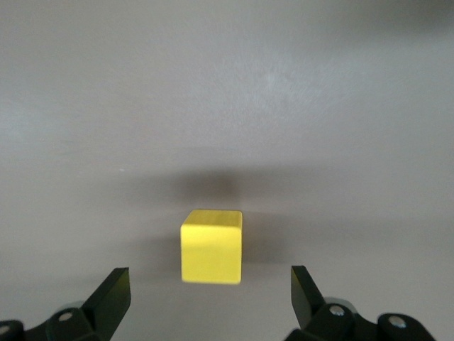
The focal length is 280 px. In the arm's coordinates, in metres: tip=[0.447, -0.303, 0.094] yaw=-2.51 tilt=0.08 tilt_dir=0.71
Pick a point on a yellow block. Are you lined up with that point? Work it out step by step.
Yellow block: at (211, 232)
Going straight down, the gripper lands at: (220, 236)
Error right in the image ≈ -0.008 m
Error up in the image ≈ 0.003 m
Image right, in the arm's axes = (cos(yaw), sin(yaw)) = (cos(-2.51), sin(-2.51)) = (-0.807, -0.590)
Image up, in the arm's axes = (-sin(yaw), cos(yaw)) = (0.590, -0.807)
Move = error right · image right + error up · image up = -0.008 · (-0.807, -0.590) + 0.003 · (0.590, -0.807) = (0.008, 0.002) m
Goal = tip + move = (0.447, -0.303) + (0.008, 0.002) = (0.455, -0.301) m
Length of the move = √(0.008² + 0.002²) = 0.008 m
Lined up (within 0.02 m)? 0.008 < 0.02, so yes
